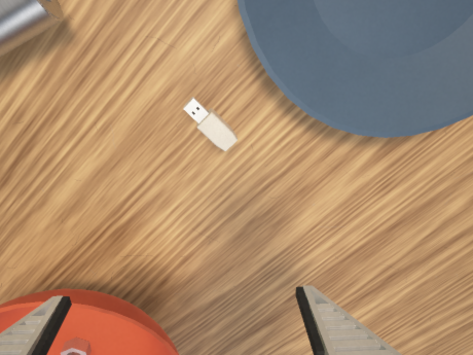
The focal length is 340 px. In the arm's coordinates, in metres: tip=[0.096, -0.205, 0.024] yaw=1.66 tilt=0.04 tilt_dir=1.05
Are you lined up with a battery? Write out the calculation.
Battery: at (2, 26)
Going straight down, the gripper lands at: (191, 172)
Error right in the image ~ -0.076 m
Error up in the image ~ 0.084 m
Image right, in the arm's axes = (cos(yaw), sin(yaw)) = (cos(1.66), sin(1.66)) = (-0.089, 0.996)
Image up, in the arm's axes = (-sin(yaw), cos(yaw)) = (-0.996, -0.089)
Move = error right * image right + error up * image up = -0.076 * (-0.089, 0.996) + 0.084 * (-0.996, -0.089) = (-0.077, -0.083) m
Goal = tip + move = (0.096, -0.205) + (-0.077, -0.083) = (0.019, -0.288) m
Distance to move = sqrt((-0.077)**2 + (-0.083)**2) = 0.113 m
Lined up (within 0.02 m)? 0.113 >= 0.02, so no
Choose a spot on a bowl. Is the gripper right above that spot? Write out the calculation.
Bowl: at (108, 338)
Going straight down, the gripper lands at: (191, 172)
Error right in the image ~ -0.076 m
Error up in the image ~ -0.140 m
Image right, in the arm's axes = (cos(yaw), sin(yaw)) = (cos(1.66), sin(1.66)) = (-0.089, 0.996)
Image up, in the arm's axes = (-sin(yaw), cos(yaw)) = (-0.996, -0.089)
Move = error right * image right + error up * image up = -0.076 * (-0.089, 0.996) + (-0.140) * (-0.996, -0.089) = (0.146, -0.063) m
Goal = tip + move = (0.096, -0.205) + (0.146, -0.063) = (0.242, -0.268) m
Distance to move = sqrt(0.146**2 + (-0.063)**2) = 0.159 m
Lined up (within 0.02 m)? 0.159 >= 0.02, so no
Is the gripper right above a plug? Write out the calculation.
Plug: at (211, 125)
Going straight down, the gripper lands at: (191, 172)
Error right in the image ~ 0.014 m
Error up in the image ~ 0.033 m
Image right, in the arm's axes = (cos(yaw), sin(yaw)) = (cos(1.66), sin(1.66)) = (-0.089, 0.996)
Image up, in the arm's axes = (-sin(yaw), cos(yaw)) = (-0.996, -0.089)
Move = error right * image right + error up * image up = 0.014 * (-0.089, 0.996) + 0.033 * (-0.996, -0.089) = (-0.034, 0.011) m
Goal = tip + move = (0.096, -0.205) + (-0.034, 0.011) = (0.062, -0.194) m
Distance to move = sqrt((-0.034)**2 + 0.011**2) = 0.036 m
Lined up (within 0.02 m)? 0.036 >= 0.02, so no
